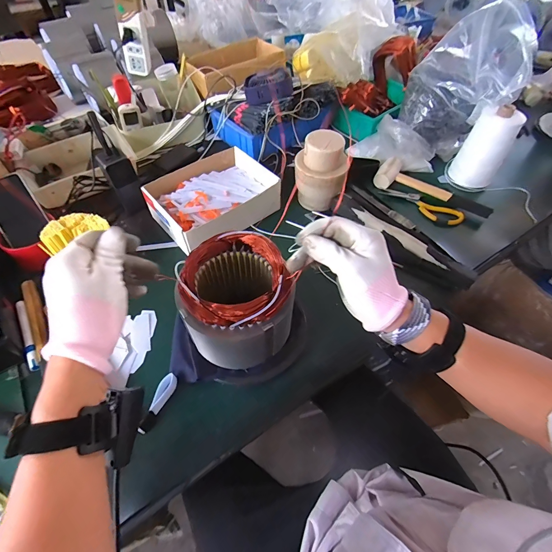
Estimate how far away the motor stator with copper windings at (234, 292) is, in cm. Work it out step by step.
Edges: (234, 231), (234, 370)
Real span across the line of sight: about 19.1 cm
Apparent span = 370 - 231 = 139 px
Focal length: about 310 px
Depth = focal length * real span / apparent span = 310 * 19.1 / 139 = 42.6 cm
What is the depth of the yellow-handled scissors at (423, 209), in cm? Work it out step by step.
Edges: (380, 190), (462, 222)
Real span across the line of sight: about 20.2 cm
Apparent span = sqrt((462 - 380)^2 + (222 - 190)^2) = 88 px
Depth = focal length * real span / apparent span = 310 * 20.2 / 88 = 71.2 cm
